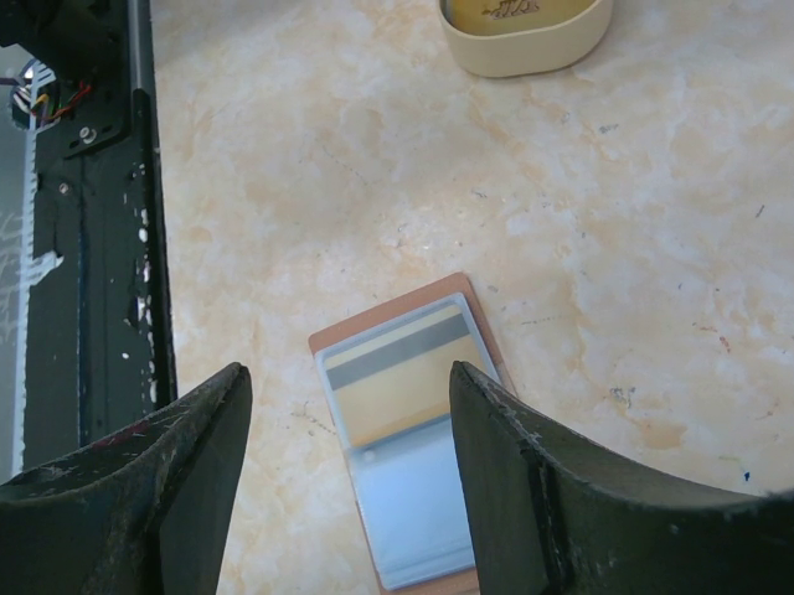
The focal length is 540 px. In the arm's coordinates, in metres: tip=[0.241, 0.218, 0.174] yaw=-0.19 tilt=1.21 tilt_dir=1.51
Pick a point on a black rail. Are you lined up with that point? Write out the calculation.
Black rail: at (86, 248)
Where the gripper would land, going straight down: (447, 427)
Gap right in the picture ≈ -0.283 m
Gap up in the picture ≈ 0.148 m
Picture right, in the arm's axes = (cos(yaw), sin(yaw)) = (cos(-0.19), sin(-0.19)) = (0.982, -0.189)
Picture up, in the arm's axes = (-sin(yaw), cos(yaw)) = (0.189, 0.982)
Move = gap right × picture right + gap up × picture up = -0.283 × (0.982, -0.189) + 0.148 × (0.189, 0.982) = (-0.250, 0.199) m
Target = tip + move = (0.241, 0.218) + (-0.250, 0.199) = (-0.009, 0.417) m
Length of the move = √((-0.250)² + 0.199²) = 0.320 m
Lined up (within 0.02 m)? 0.320 ≥ 0.02, so no
